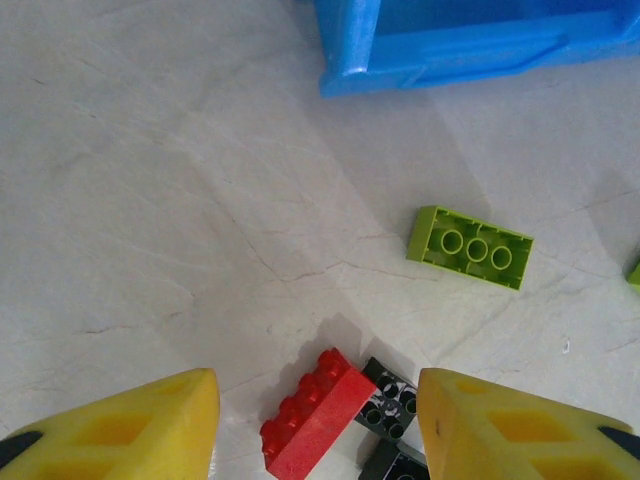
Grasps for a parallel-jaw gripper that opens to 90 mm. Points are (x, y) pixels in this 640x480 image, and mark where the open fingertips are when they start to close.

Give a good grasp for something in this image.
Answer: [[448, 292], [474, 203]]

